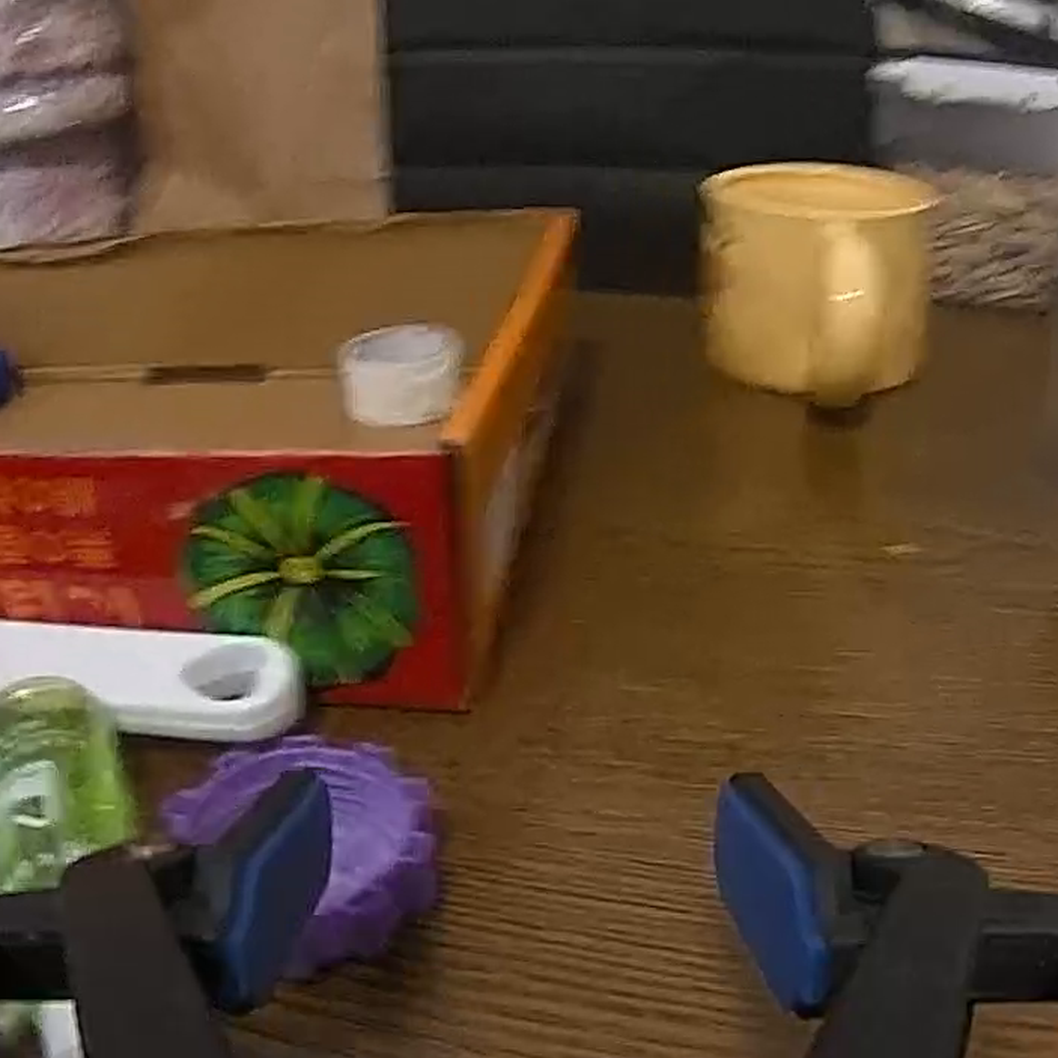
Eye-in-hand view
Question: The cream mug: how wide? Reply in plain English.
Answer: Best guess: 3.6 inches.

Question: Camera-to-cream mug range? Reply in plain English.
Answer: The cream mug sits about 15.8 inches away.

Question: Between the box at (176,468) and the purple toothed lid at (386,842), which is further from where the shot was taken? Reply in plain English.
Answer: I think the box.

